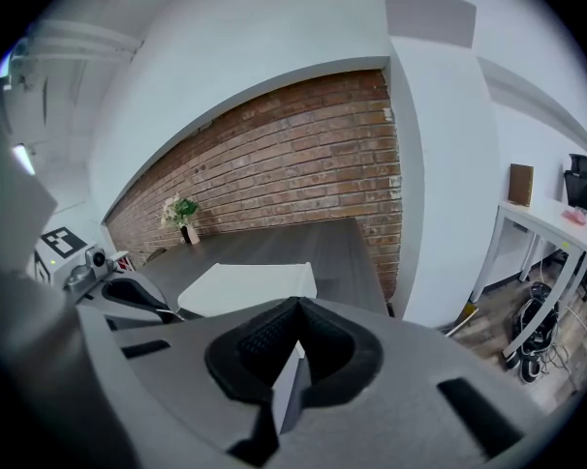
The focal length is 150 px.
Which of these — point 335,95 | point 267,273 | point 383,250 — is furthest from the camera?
point 383,250

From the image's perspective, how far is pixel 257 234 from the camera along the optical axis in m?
0.754

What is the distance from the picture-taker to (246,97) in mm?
490

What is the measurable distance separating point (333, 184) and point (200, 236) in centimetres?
99.4

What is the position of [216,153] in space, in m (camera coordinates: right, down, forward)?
(-0.455, -0.470, 0.725)

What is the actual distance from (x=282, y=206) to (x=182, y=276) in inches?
22.08

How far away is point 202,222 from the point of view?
3.181 feet

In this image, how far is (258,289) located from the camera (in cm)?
24.6

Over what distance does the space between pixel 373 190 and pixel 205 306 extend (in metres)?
0.729

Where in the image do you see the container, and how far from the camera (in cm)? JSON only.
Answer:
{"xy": [248, 284], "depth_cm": 26.4}

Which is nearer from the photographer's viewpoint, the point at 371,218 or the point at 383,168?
the point at 383,168

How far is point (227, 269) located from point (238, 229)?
61.5 centimetres

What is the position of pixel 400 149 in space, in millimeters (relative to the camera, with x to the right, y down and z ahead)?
(467, -366, 485)

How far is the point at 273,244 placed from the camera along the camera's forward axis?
0.597m

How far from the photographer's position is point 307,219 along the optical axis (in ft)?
2.468

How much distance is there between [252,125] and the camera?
614 millimetres

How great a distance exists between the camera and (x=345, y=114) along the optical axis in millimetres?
497

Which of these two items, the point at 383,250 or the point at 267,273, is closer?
the point at 267,273
